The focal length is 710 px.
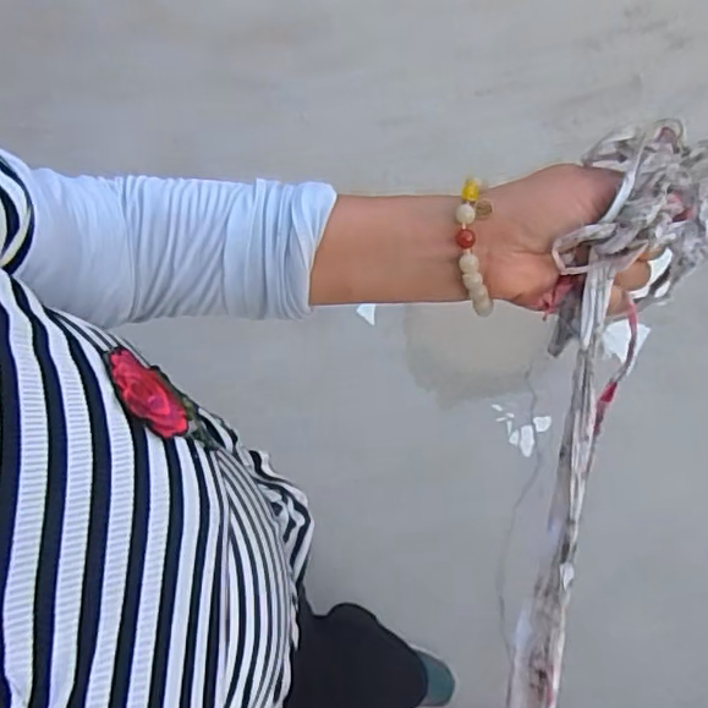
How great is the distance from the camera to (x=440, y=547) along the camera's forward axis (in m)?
1.311

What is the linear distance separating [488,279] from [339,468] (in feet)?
3.549

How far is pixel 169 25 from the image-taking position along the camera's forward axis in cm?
175.4

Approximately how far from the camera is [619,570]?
49.61 inches

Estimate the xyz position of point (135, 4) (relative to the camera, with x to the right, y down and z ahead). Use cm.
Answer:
(-55.7, -89.1, 177.7)

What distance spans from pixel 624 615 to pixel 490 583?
0.236 metres

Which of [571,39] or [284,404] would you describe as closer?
[284,404]

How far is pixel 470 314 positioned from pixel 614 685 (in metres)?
0.690

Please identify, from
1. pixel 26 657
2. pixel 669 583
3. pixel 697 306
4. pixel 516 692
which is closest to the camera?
pixel 26 657

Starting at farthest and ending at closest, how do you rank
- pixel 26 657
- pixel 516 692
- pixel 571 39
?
pixel 571 39, pixel 516 692, pixel 26 657

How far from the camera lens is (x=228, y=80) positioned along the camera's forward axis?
1.750 metres

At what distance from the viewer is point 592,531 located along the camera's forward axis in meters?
1.283

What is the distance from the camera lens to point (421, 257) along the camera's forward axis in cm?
36.2

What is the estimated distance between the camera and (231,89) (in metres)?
1.752

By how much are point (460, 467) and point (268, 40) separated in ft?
3.741

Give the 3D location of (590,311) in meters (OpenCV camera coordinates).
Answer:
(0.120, -0.022, 0.354)

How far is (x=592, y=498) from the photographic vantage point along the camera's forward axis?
1.297 metres

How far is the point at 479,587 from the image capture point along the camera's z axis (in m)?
1.258

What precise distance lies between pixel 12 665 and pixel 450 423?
1.205m

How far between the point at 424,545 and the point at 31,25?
159.5cm

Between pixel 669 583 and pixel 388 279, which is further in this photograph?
pixel 669 583

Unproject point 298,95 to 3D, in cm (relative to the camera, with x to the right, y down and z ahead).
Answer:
(-13.7, -64.4, 173.6)

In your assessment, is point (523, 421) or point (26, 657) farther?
point (523, 421)
